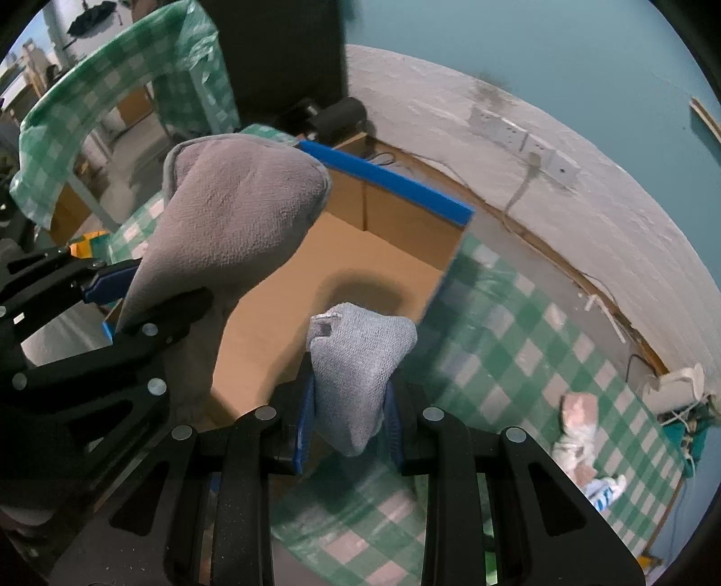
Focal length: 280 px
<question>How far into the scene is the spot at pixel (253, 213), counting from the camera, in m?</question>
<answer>0.135</answer>
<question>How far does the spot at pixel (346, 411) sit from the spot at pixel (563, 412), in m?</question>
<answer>0.280</answer>
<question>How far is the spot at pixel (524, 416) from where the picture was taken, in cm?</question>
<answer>24.0</answer>
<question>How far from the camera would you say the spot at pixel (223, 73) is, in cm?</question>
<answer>41.7</answer>
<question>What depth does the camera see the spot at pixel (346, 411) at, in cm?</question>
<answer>10.4</answer>
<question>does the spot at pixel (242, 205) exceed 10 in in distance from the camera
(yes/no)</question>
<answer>No.</answer>
